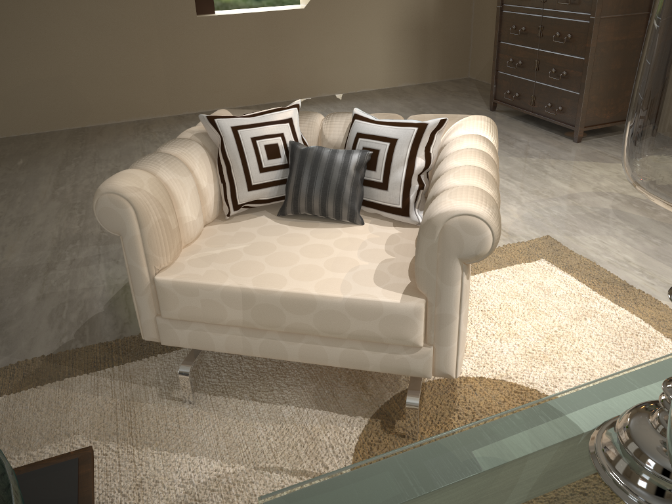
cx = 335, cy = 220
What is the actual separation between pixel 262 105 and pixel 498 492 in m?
5.73

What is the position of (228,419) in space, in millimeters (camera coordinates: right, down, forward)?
(-244, 450, 1315)

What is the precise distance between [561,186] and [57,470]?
2177 millimetres

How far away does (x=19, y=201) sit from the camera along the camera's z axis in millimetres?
2599

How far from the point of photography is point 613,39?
2863 mm

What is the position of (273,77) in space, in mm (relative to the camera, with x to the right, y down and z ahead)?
(-434, -994, 4020)

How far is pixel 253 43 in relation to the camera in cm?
388

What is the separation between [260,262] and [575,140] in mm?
2313

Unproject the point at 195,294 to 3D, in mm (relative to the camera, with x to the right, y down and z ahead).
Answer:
(-301, 158, 1241)

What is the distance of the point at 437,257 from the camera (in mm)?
1089

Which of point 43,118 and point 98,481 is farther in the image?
point 43,118

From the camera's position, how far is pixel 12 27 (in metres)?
3.35

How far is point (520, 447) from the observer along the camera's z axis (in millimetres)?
3834

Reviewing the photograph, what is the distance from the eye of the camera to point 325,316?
1.18 m

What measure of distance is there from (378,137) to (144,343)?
843mm

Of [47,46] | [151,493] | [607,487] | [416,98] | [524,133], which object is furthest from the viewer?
[607,487]

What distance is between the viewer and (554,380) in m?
1.40

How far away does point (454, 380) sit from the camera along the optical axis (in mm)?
1403

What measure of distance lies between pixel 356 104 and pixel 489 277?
7.81 ft

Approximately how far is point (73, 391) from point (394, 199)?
2.98ft

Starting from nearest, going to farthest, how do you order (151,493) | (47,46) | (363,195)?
(151,493) → (363,195) → (47,46)

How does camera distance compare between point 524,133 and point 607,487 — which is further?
point 607,487

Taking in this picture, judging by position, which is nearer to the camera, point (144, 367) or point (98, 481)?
point (98, 481)
